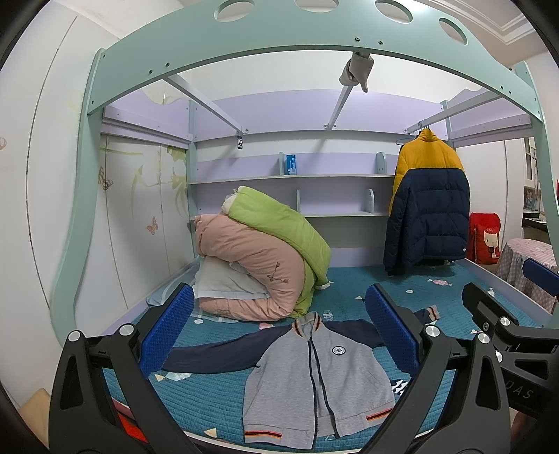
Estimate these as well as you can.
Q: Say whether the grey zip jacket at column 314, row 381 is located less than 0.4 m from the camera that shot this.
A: no
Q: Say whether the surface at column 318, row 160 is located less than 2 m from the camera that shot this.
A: yes
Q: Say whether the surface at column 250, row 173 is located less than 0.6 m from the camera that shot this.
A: no
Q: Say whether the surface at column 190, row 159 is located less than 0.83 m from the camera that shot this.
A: no
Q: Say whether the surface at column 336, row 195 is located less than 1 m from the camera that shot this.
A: no
